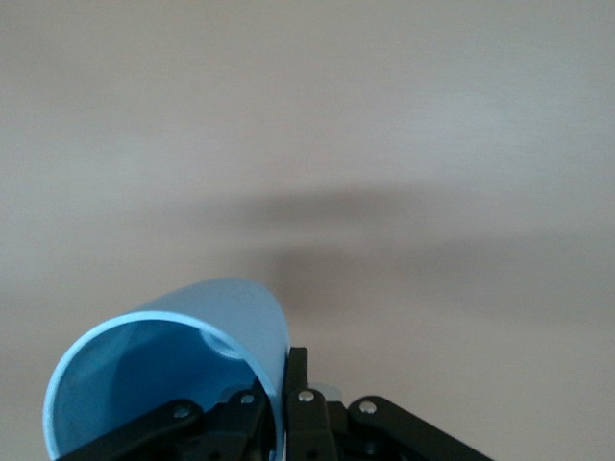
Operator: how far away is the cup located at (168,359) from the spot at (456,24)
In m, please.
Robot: 0.319
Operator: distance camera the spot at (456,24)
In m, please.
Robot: 0.296
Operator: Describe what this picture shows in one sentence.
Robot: A black robot gripper holds a light blue cup by its wall, tilted with its open end facing the camera, in front of a plain, pale greyish surface with soft shadows.
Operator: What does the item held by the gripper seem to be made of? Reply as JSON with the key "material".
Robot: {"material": "plastic"}
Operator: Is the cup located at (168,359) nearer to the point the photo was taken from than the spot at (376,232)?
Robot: Yes.
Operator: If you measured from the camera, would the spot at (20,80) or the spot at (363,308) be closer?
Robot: spot at (363,308)
